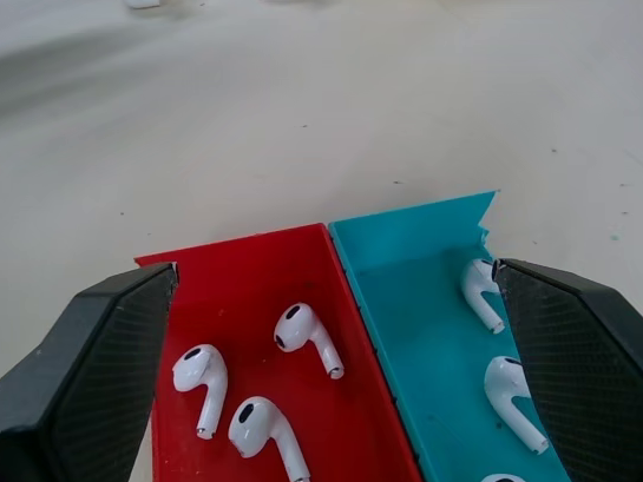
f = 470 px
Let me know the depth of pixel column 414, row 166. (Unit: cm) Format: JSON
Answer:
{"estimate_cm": 26.6}
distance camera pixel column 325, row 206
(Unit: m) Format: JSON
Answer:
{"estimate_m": 0.245}
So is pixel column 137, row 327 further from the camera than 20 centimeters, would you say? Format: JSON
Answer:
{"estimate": false}
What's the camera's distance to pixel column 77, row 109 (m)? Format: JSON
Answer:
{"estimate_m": 0.310}
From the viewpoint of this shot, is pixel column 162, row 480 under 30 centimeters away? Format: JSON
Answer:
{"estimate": true}
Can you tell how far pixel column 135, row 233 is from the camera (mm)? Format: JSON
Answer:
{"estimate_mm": 231}
